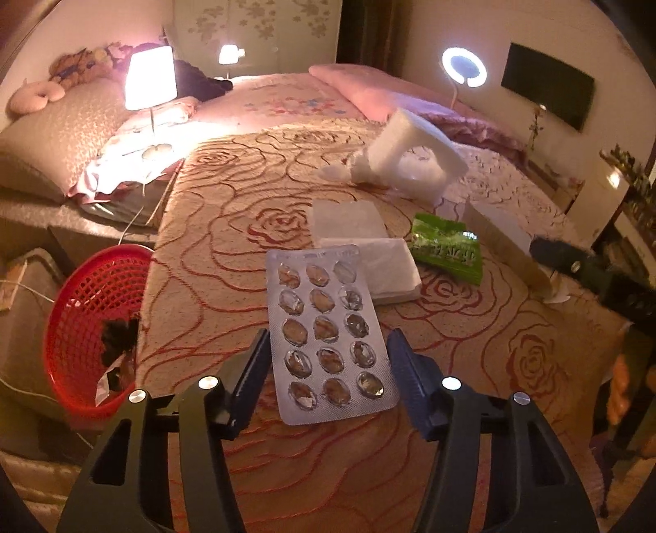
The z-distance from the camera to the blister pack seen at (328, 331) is 0.12m.
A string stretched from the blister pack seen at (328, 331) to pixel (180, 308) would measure 0.09m.
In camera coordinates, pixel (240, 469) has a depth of 0.09m.
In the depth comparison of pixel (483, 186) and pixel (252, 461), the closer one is pixel (252, 461).
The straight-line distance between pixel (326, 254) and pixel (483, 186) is 0.28m.
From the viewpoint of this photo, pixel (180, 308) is 0.13m away.
